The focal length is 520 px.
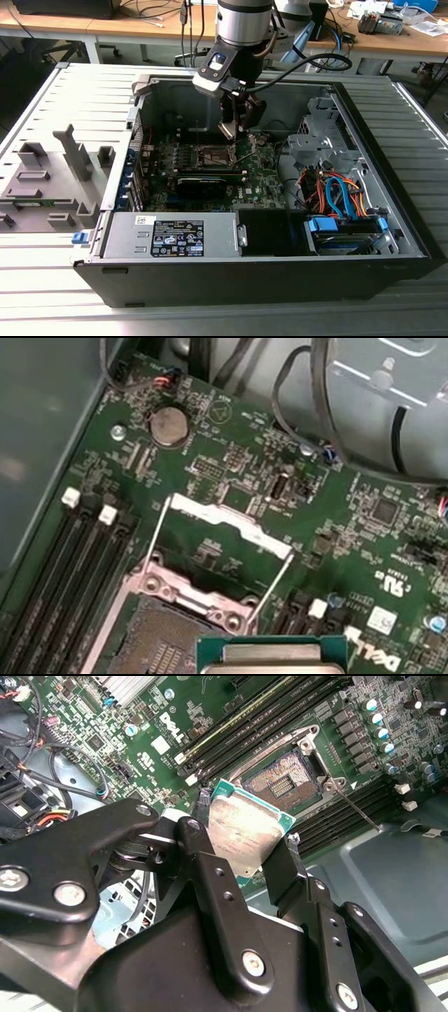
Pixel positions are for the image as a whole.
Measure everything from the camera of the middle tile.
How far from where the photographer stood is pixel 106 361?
248mm

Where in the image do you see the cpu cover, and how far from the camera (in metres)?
(229, 523), 0.274 metres

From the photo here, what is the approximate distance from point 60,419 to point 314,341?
12.2cm

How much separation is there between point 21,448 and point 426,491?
20.2 cm

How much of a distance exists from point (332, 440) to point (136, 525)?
0.109 m

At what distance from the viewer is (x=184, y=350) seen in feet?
0.952

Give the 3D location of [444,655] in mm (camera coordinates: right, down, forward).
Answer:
(117, 79, 272)

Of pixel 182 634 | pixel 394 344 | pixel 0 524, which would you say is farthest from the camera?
pixel 182 634

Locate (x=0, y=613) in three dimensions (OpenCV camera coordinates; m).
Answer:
(-0.118, 0.056, 0.272)

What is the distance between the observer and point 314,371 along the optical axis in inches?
8.15

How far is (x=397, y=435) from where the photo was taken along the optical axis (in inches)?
10.92

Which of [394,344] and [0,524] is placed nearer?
[394,344]

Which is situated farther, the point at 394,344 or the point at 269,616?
the point at 269,616

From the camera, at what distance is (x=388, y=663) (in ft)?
0.893

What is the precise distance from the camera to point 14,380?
18.5 cm

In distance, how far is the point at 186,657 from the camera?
0.885 ft

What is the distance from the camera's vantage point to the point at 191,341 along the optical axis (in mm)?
285

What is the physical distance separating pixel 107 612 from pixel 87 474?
7.4 cm
